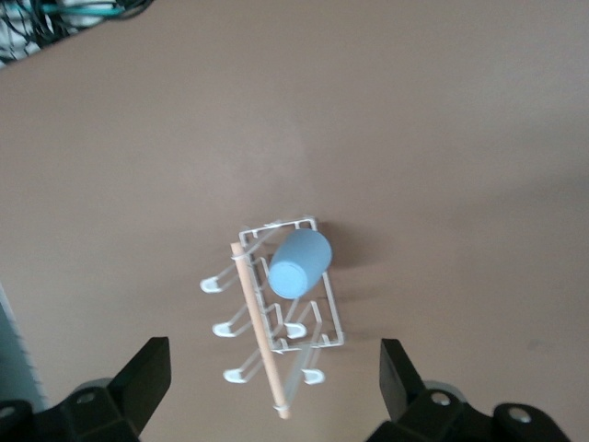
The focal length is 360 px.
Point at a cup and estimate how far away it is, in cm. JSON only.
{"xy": [300, 261], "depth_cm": 45.0}
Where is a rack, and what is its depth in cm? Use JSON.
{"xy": [329, 318], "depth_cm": 62.0}
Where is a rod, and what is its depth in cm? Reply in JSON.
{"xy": [259, 323], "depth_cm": 45.9}
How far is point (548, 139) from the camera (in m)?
0.49
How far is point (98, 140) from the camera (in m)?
0.66
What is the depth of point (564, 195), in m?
0.50
